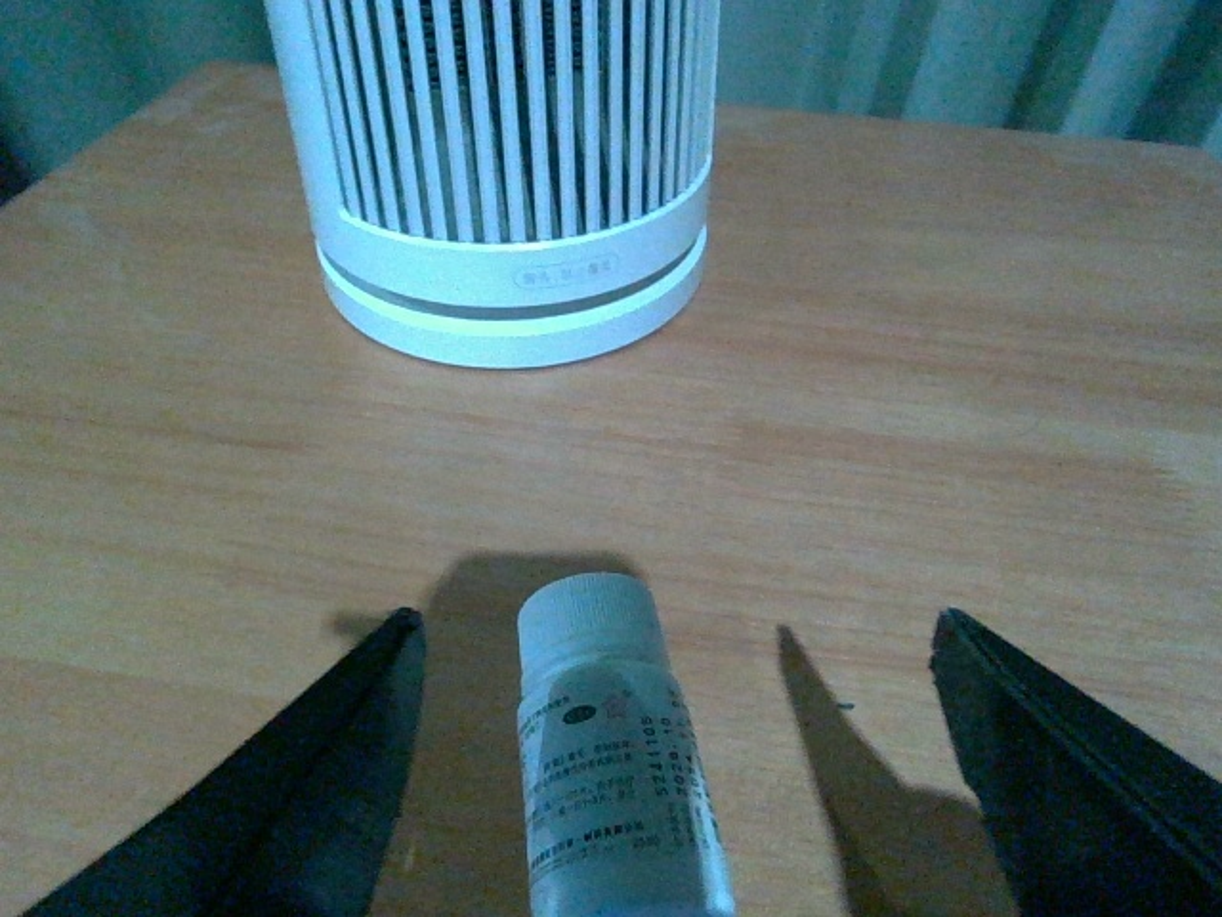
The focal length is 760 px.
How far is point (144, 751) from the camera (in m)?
0.141
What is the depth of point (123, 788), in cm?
13.6
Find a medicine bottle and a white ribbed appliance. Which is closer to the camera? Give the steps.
Medicine bottle: at (611, 767), depth ≈ 11.6 cm
White ribbed appliance: at (505, 174), depth ≈ 19.0 cm
Depths: 11.6 < 19.0
Answer: medicine bottle
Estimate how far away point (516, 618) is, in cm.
16.4
